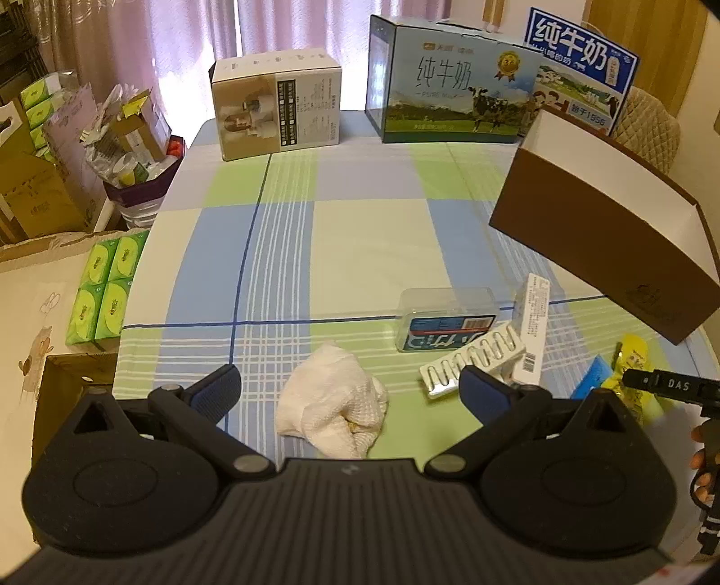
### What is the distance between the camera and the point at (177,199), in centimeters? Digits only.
41

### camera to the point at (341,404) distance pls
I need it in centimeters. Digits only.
21

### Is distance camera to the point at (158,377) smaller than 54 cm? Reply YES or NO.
YES

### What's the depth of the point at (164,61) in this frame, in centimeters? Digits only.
102

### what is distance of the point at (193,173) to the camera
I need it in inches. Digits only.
18

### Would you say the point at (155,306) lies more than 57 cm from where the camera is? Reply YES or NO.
NO

